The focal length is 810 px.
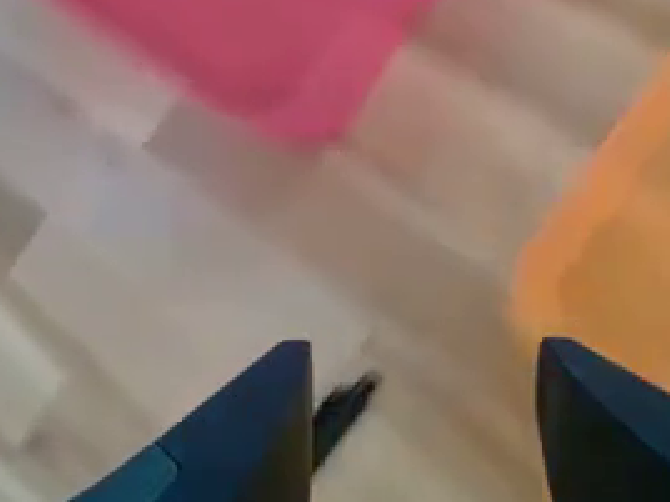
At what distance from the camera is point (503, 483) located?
0.910 ft

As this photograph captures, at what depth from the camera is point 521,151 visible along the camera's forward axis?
291 millimetres

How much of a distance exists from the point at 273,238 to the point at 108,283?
0.228 feet

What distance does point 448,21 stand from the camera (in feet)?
0.998

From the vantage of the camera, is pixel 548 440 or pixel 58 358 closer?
pixel 548 440

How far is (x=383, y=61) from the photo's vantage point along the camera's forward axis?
308 mm

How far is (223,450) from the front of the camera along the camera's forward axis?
0.073 meters

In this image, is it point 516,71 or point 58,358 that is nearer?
point 516,71

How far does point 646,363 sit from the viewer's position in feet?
0.892

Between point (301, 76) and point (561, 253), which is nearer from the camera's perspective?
point (561, 253)

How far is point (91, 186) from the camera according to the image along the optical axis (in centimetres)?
33.0

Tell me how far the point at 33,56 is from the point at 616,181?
242 mm

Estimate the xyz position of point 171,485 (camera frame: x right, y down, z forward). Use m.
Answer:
(-0.013, 0.019, 0.067)

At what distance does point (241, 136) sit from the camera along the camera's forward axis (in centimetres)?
31.8

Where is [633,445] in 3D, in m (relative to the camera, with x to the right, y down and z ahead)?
(0.029, 0.019, 0.077)

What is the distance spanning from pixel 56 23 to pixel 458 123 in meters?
0.178

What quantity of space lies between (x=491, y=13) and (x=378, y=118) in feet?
0.189

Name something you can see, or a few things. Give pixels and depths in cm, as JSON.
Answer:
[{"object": "desk", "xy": [168, 258], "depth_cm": 31.7}, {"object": "dark stick", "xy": [343, 418], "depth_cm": 29.1}]
